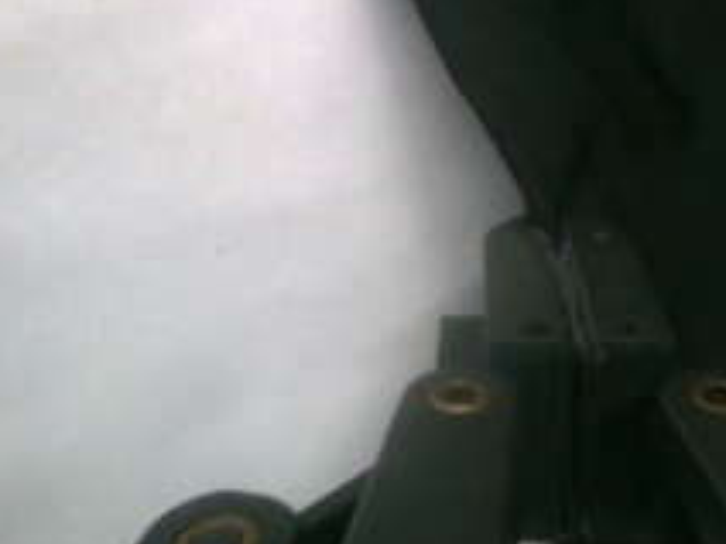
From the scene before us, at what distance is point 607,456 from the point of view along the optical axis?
0.074 m

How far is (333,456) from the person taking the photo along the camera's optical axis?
0.113 m

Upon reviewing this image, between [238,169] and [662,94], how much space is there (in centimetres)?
6.7

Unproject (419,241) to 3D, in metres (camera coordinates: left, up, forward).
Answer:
(-0.009, 0.005, 0.120)

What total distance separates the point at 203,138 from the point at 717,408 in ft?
0.277

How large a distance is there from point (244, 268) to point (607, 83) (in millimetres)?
61

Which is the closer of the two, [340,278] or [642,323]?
[642,323]

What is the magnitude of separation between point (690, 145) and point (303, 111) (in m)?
0.061

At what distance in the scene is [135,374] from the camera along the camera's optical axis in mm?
112

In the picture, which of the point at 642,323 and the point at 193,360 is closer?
the point at 642,323

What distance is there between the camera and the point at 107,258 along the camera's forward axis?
0.114 m

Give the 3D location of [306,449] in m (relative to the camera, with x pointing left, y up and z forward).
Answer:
(0.008, -0.026, 0.113)

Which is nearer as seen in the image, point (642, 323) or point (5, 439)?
point (642, 323)

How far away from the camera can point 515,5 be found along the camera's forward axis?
10.4cm

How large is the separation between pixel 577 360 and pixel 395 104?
63mm

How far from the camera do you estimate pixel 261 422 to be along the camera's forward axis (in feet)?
0.370

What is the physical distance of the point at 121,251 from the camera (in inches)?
4.49

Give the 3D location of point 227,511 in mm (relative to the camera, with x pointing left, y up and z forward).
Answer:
(11, -19, 63)

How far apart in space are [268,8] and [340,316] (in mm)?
52

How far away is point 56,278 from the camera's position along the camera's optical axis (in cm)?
11.2

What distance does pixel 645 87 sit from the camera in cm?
10.8
